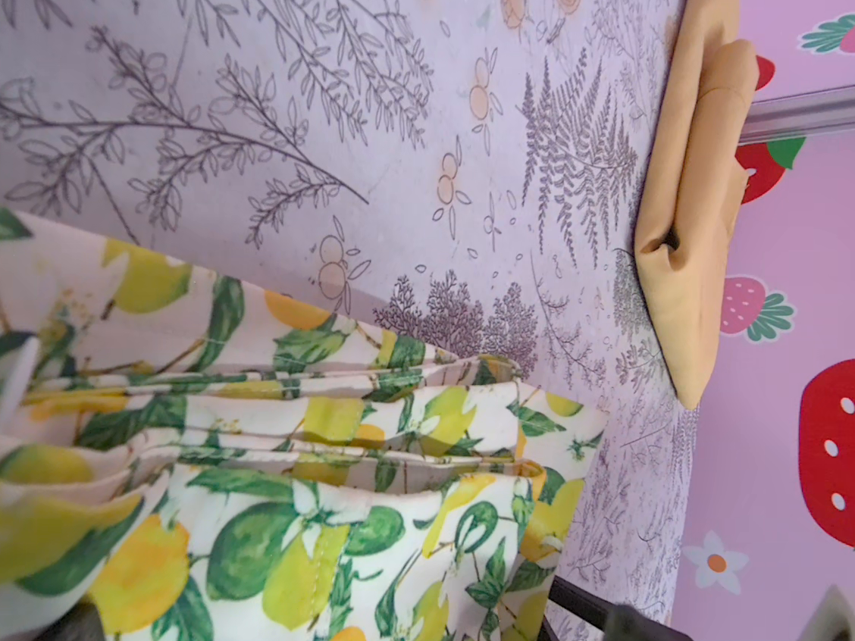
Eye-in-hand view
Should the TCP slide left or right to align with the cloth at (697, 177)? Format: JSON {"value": "right"}
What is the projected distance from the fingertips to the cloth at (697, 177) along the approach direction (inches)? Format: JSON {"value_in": 10.6}
